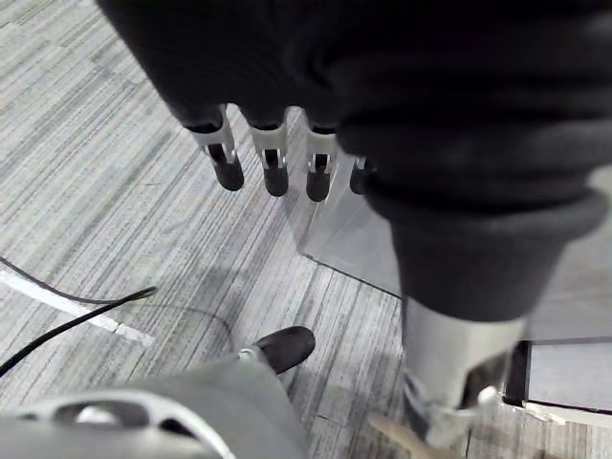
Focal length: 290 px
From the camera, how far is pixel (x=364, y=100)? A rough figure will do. ~46 millimeters
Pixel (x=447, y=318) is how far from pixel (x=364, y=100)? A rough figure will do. ~49 millimeters
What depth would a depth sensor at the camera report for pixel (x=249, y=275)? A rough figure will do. ~556 millimeters
